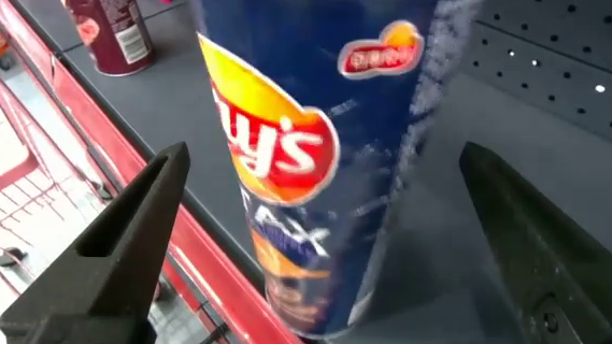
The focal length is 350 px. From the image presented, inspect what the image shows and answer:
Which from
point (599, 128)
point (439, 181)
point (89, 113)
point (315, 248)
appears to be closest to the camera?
point (315, 248)

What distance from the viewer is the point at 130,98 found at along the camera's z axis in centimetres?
33.9

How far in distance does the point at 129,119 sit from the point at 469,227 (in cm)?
29.3

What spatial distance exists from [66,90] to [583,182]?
1.614 ft

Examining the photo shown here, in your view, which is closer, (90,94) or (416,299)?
(416,299)

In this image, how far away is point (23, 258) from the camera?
118.0cm

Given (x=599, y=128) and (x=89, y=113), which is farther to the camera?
(x=89, y=113)

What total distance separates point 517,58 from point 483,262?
20.3cm

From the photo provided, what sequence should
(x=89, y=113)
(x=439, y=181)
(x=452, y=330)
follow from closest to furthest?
(x=452, y=330) → (x=439, y=181) → (x=89, y=113)

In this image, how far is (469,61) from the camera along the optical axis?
0.363m

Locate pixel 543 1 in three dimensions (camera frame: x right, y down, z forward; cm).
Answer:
(19.3, -13.9, 29.4)

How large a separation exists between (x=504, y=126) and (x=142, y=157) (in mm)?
317

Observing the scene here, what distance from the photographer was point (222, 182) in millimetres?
274

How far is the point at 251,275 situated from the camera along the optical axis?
8.98 inches

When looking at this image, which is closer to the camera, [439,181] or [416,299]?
[416,299]

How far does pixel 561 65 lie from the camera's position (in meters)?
0.307

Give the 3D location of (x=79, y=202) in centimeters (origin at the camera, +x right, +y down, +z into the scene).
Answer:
(-84.5, 11.4, 132.4)

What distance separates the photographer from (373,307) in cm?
21.7

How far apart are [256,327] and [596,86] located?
324 millimetres

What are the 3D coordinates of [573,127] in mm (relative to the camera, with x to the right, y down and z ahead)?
(235, -39, 321)

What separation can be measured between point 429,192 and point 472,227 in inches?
1.47

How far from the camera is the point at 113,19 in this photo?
0.329 metres

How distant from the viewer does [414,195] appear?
27.0 cm
